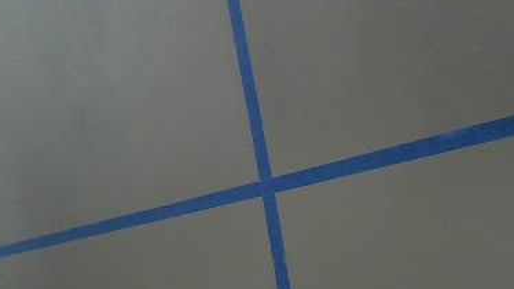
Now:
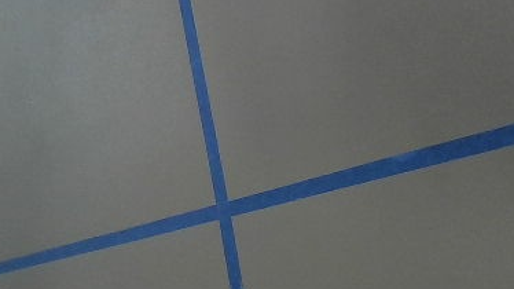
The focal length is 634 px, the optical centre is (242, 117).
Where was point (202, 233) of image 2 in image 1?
[245, 209]
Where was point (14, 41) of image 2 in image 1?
[55, 19]
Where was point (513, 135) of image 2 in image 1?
out of view
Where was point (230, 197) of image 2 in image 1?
[274, 174]
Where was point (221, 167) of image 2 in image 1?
[266, 144]
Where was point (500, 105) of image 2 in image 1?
out of view
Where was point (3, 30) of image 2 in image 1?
[44, 8]
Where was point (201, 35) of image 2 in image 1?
[246, 13]
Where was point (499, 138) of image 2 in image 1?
out of view
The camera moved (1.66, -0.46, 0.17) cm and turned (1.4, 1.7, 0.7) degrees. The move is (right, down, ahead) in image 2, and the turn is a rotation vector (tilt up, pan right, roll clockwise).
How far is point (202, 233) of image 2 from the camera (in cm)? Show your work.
Match in image 1: (245, 209)
Lens distortion: small
Corrected for the turn = (245, 209) rotated by (-1.4, -1.7, -0.7) degrees = (227, 225)
Parallax in x = 227 − 202 = 25 px
Pixels from centre = 227 − 242 = -15 px
Depth = (focal length × move right − pixels from centre × move ahead) ÷ parallax = (634 × 1.66 − (-15) × 0.17) ÷ 25 = (1052.44 − (-2.55)) ÷ 25 = 1054.99 ÷ 25 = 42.2 cm
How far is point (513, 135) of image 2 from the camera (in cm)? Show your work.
Match in image 1: out of view, so can't triangulate
Estimated depth ≈ 30.8 cm
